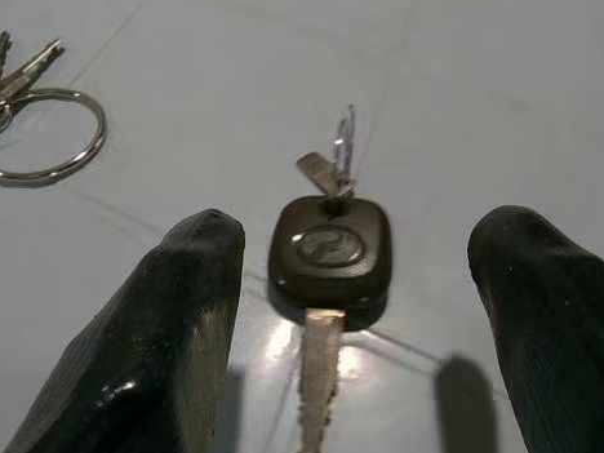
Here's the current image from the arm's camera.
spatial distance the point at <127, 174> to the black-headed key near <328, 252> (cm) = 7
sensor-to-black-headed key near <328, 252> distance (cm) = 14
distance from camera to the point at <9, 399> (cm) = 13
